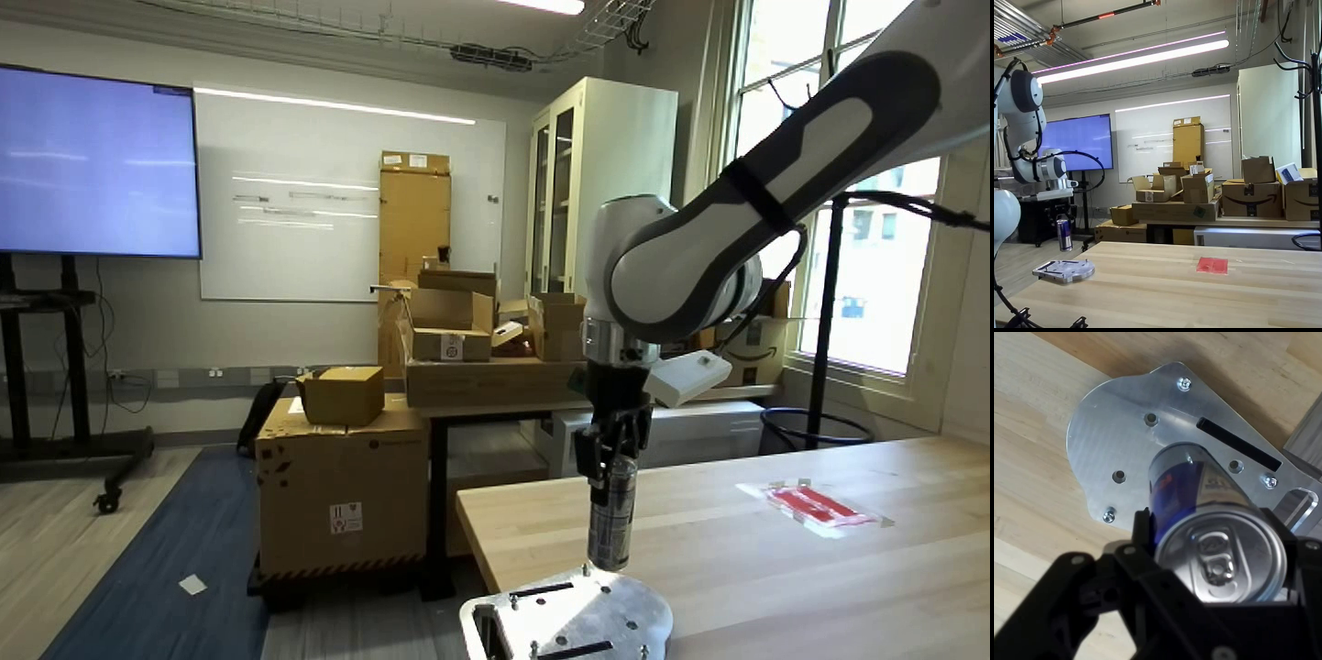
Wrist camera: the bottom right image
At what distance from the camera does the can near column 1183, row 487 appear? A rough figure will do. ~16 cm
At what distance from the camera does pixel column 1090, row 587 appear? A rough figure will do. ~11 cm
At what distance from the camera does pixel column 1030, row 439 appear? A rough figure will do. ~36 cm
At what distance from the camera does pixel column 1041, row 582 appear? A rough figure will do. ~10 cm
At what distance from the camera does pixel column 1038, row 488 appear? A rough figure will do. ~38 cm
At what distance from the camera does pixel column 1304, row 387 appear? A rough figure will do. ~34 cm
